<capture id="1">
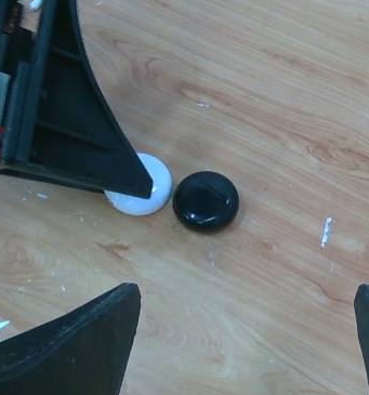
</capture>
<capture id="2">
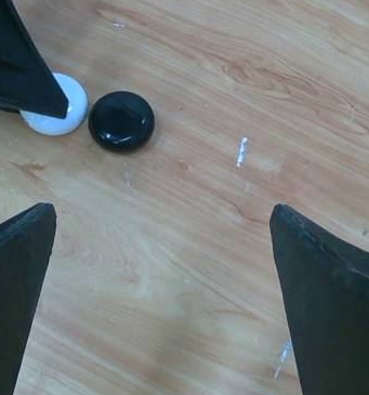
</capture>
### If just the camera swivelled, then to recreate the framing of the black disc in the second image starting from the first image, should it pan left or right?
Right.

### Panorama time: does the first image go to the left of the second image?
Yes.

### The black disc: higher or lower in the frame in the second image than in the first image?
Higher.

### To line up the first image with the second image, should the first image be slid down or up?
Up.

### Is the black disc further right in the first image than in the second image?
Yes.

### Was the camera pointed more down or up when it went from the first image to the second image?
Down.

